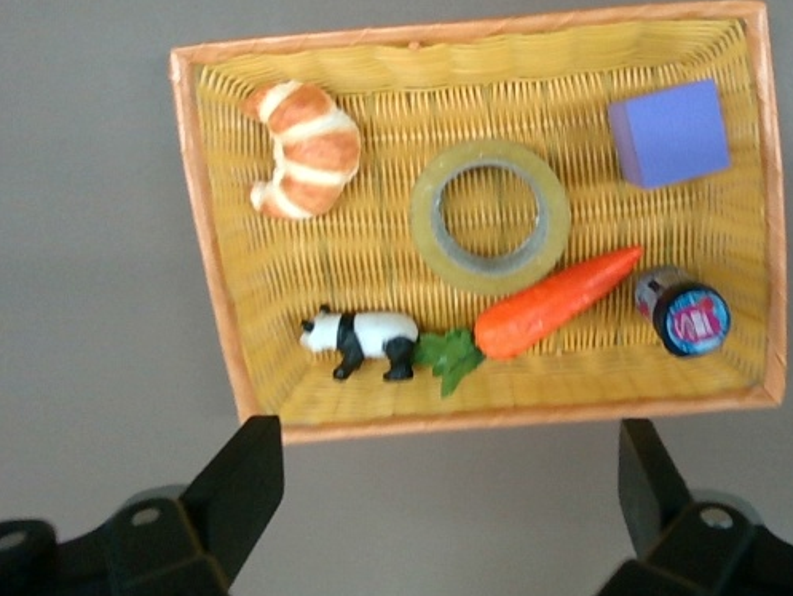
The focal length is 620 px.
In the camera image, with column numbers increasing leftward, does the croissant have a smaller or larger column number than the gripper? larger
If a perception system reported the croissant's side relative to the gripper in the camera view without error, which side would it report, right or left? left
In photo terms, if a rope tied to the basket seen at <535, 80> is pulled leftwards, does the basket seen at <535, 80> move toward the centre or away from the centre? toward the centre
